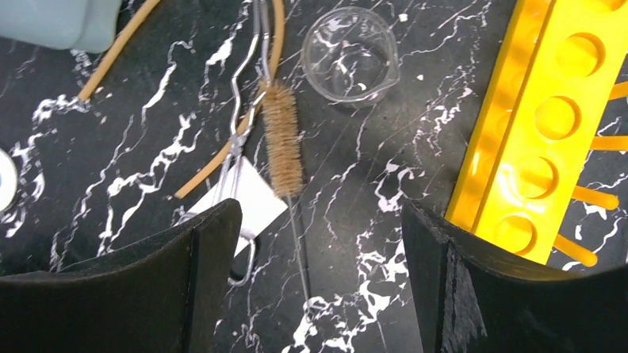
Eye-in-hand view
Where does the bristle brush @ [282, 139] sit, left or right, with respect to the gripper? The answer is left.
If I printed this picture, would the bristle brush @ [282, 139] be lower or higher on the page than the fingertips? The bristle brush @ [282, 139] is higher in the picture.
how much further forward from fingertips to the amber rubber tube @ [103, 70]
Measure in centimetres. I'd say 18.8 cm.
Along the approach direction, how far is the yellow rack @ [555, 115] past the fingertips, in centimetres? 4.7 cm in the pointing direction.
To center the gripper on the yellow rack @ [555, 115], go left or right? Hmm, right.
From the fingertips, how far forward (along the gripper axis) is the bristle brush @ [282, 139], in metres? Roughly 0.109 m ahead of the tips.
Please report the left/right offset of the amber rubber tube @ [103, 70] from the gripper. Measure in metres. 0.204 m to the left, more or less.
